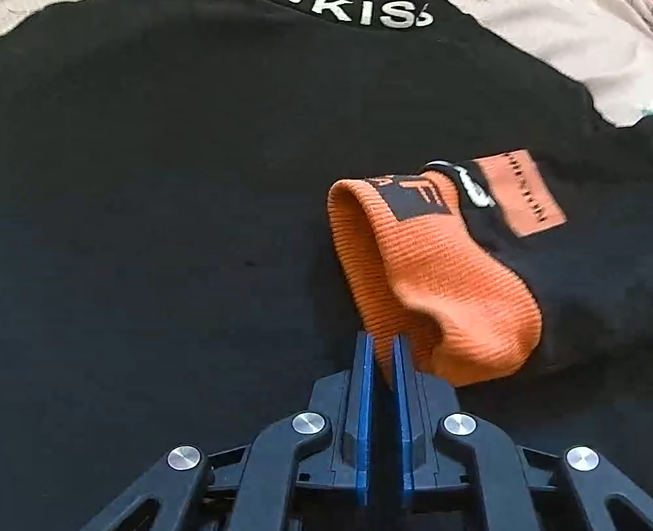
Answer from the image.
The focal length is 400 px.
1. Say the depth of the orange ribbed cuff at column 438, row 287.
About 12.2 cm from the camera.
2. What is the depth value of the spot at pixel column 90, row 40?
It's about 15.1 cm away.
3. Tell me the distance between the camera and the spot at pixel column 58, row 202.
Maybe 12.5 cm.
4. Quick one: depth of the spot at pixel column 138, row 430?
Somewhere near 10.6 cm.
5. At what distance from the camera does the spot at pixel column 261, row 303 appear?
About 13.3 cm from the camera.
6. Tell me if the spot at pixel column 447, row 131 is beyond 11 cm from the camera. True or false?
True
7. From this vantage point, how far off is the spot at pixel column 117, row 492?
About 9.5 cm.
